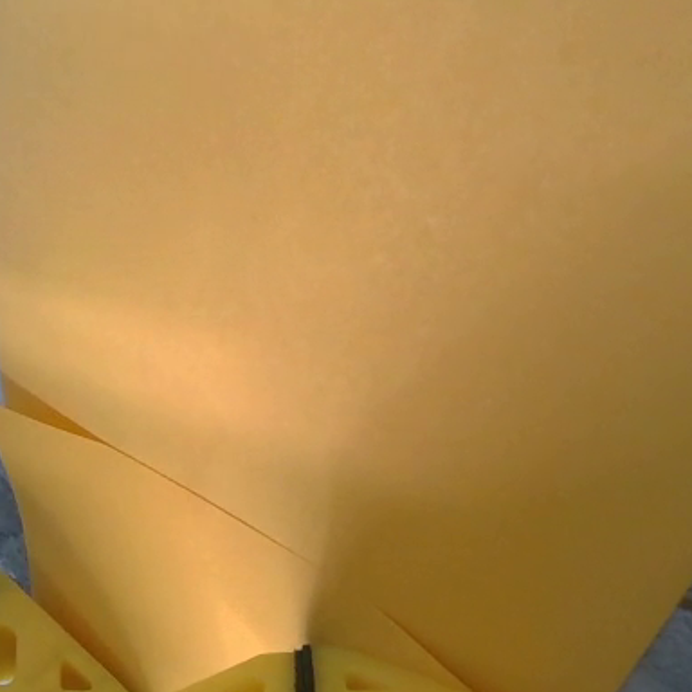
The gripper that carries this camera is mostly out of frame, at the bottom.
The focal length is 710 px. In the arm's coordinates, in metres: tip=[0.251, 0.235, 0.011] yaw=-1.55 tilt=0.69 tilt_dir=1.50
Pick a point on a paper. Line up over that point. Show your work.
Paper: at (471, 282)
Where the gripper would land: (317, 674)
Offset right in the image ≈ 0.019 m
Offset up in the image ≈ 0.056 m
Image right, in the arm's axes = (cos(yaw), sin(yaw)) = (cos(-1.55), sin(-1.55)) = (0.021, -1.000)
Image up, in the arm's axes = (-sin(yaw), cos(yaw)) = (1.000, 0.021)
Move = offset right × image right + offset up × image up = 0.019 × (0.021, -1.000) + 0.056 × (1.000, 0.021) = (0.056, -0.018) m
Goal = tip + move = (0.251, 0.235) + (0.056, -0.018) = (0.307, 0.217) m
Length of the move = √(0.056² + (-0.018)²) = 0.059 m
Lined up to begin with (within 0.02 m)? 0.059 ≥ 0.02, so no
